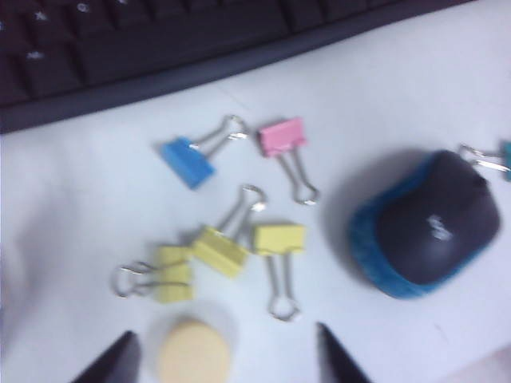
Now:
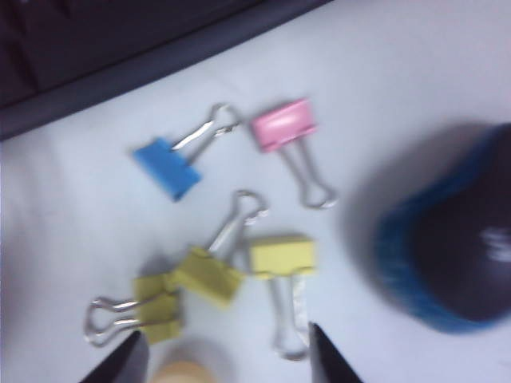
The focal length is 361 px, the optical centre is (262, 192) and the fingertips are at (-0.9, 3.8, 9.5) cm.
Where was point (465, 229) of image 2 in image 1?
[416, 216]
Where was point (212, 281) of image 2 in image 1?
[222, 255]
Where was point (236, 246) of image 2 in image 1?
[241, 229]
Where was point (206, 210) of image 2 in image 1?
[217, 198]
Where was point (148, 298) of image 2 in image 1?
[167, 265]
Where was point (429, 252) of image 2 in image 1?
[391, 233]
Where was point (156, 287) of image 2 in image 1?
[175, 258]
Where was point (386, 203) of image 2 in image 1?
[358, 200]
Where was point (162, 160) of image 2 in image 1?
[183, 155]
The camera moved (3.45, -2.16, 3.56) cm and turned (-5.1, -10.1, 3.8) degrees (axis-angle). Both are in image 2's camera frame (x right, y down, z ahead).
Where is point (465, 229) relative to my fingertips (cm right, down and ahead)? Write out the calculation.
In image 1: (416, 216)
Lens distortion: small
Without the rotation = (416, 216) rotated by (5.1, 10.1, -3.8) degrees = (498, 171)
Disparity in y = 171 - 229 = -58 px
Pixels from centre = 171 - 192 = -21 px
Depth = (focal length * move down - pixels from centre * move ahead) / disparity = (361 * (-2.16) - (-21) * 3.56) / (-58) = (-779.76 - (-74.76)) / (-58) = -705 / (-58) = 12.2 cm
Right of the camera = (x - centre x) * depth / focal length = (465 - 262) * 12.2 / 361 = 6.9 cm
Down from the camera = (y - centre y) * depth / focal length = (229 - 192) * 12.2 / 361 = 1.3 cm
Offset = (right, down, depth) - fingertips = (6.9, 1.3, 12.2) - (-0.9, 3.8, 9.5) = (7.8, -2.5, 2.7) cm
Between the fingers? no
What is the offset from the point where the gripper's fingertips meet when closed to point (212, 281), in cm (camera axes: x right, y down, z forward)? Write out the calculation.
In image 1: (222, 255)
Lens distortion: small
Without the rotation = (222, 255) rotated by (5.1, 10.1, -3.8) degrees = (289, 222)
Disparity in x = 289 - 212 = 77 px
Pixels from centre = 289 - 262 = 27 px
Depth = (focal length * move right - pixels from centre * move ahead) / disparity = (361 * 3.45 - 27 * 3.56) / 77 = (1245.45 - 96.12) / 77 = 1149.33 / 77 = 14.9 cm
Right of the camera = (x - centre x) * depth / focal length = (212 - 262) * 14.9 / 361 = -2.1 cm
Down from the camera = (y - centre y) * depth / focal length = (281 - 192) * 14.9 / 361 = 3.7 cm
Offset = (right, down, depth) - fingertips = (-2.1, 3.7, 14.9) - (-0.9, 3.8, 9.5) = (-1.2, -0.1, 5.4) cm
Between the fingers? no
